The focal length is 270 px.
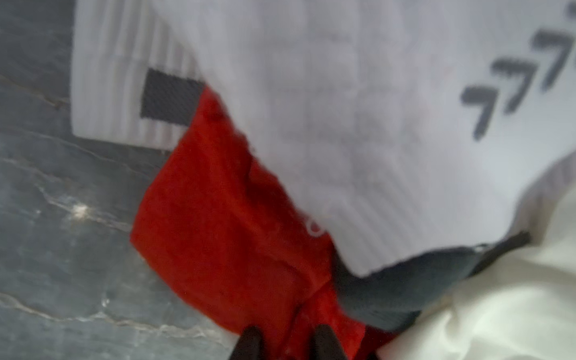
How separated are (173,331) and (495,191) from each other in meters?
0.123

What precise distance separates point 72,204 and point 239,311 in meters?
0.067

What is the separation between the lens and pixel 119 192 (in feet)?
0.307

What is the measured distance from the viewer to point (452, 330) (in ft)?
0.330

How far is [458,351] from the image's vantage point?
0.104 metres

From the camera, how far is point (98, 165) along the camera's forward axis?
90 mm

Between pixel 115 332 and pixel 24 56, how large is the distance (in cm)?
9.5

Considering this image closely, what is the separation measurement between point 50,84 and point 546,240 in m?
0.157

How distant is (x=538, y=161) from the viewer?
0.078m

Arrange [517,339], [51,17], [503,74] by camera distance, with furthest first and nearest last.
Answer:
1. [517,339]
2. [51,17]
3. [503,74]

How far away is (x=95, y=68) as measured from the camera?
84 millimetres

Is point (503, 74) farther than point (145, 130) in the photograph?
No

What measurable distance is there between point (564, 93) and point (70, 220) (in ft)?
0.483

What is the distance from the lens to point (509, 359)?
4.26 inches

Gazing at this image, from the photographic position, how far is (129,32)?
0.085 metres

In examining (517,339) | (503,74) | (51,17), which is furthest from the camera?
(517,339)

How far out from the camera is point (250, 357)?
0.069 m

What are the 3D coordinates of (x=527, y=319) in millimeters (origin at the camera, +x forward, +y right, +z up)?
(94, 82, -45)

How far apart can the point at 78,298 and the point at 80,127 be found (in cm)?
5.9

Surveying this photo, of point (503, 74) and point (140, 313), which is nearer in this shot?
point (503, 74)

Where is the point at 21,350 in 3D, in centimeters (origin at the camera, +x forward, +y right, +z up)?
(9.6, -9.9, -6.0)

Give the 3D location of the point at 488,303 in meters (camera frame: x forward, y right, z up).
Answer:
(0.095, 0.069, -0.040)
